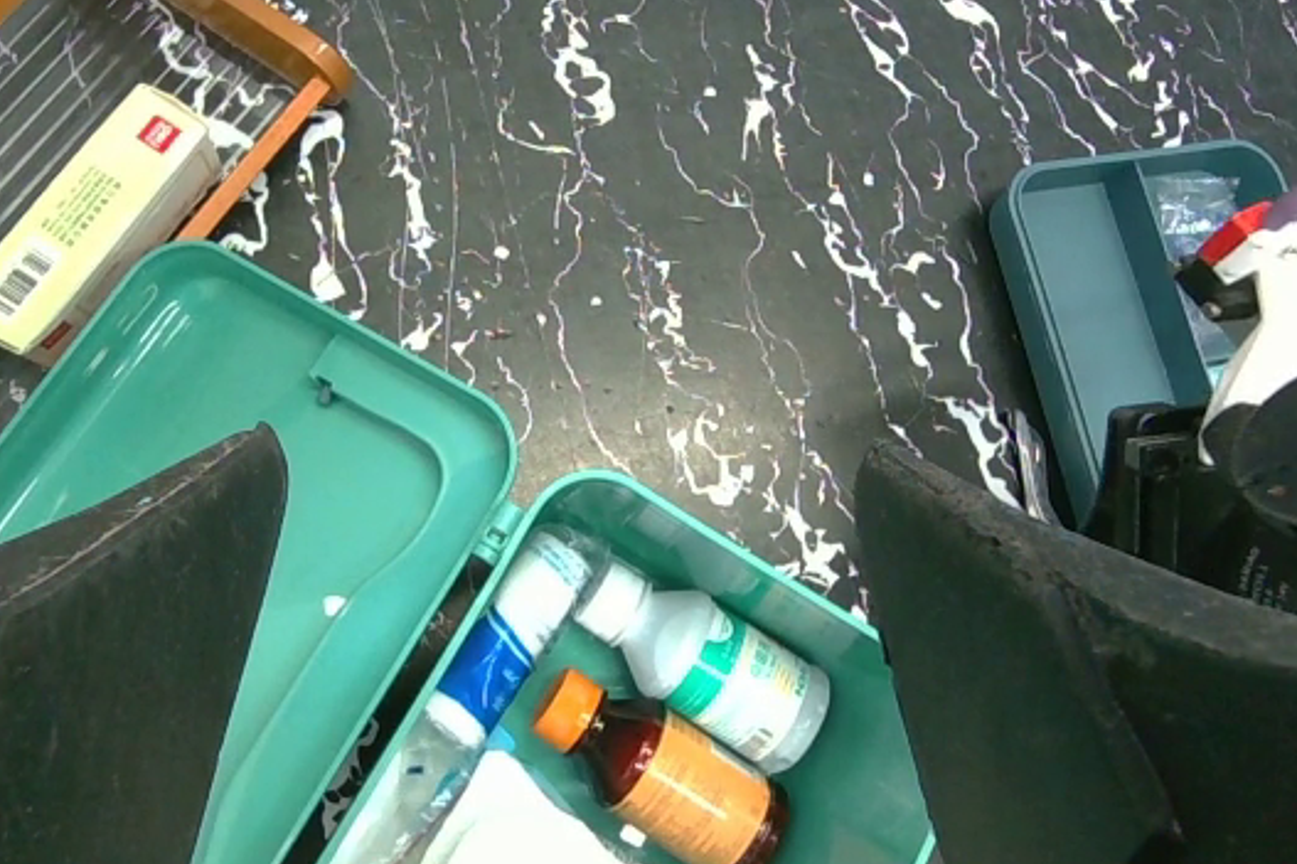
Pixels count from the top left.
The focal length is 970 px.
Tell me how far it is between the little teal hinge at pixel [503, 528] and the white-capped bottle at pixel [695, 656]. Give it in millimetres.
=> 119 mm
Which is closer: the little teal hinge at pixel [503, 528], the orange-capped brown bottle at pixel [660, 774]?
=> the little teal hinge
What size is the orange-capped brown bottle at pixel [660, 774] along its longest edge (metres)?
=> 0.10 m
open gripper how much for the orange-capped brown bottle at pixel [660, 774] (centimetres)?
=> 4 cm
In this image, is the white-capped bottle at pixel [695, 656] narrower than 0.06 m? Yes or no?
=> yes
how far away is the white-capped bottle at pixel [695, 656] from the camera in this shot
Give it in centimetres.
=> 36 cm
